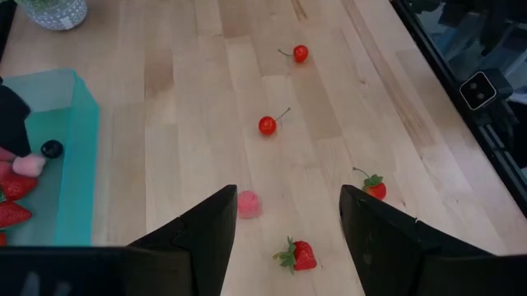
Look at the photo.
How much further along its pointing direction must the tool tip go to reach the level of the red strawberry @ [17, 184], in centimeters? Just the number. 20.1
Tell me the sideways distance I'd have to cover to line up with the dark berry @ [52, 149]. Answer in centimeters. 30.3 left
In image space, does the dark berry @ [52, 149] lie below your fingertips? no
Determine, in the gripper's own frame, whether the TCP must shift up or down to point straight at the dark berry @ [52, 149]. down
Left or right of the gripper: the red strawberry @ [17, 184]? left
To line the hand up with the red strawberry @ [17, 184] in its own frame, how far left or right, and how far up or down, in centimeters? 32.4 left, 9.8 down
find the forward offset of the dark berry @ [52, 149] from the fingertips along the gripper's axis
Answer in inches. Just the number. 9.5
